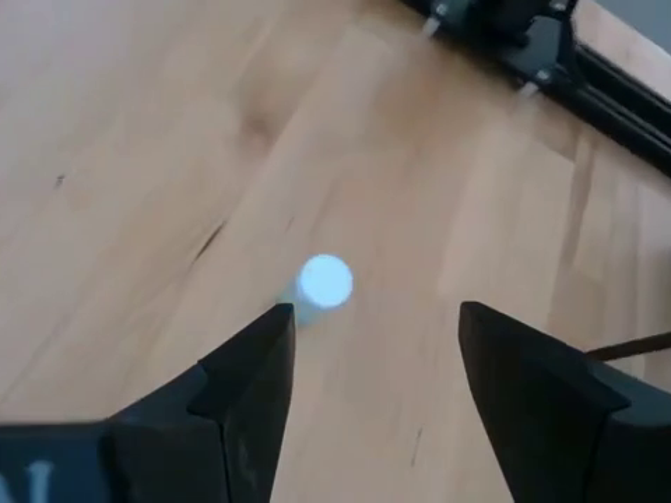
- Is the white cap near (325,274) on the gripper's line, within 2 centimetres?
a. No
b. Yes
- a. No
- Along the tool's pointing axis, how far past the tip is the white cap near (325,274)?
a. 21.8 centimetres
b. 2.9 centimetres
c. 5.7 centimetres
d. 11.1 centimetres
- d. 11.1 centimetres
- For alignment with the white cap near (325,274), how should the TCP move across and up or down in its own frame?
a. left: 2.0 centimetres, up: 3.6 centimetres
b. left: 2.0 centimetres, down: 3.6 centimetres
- b. left: 2.0 centimetres, down: 3.6 centimetres
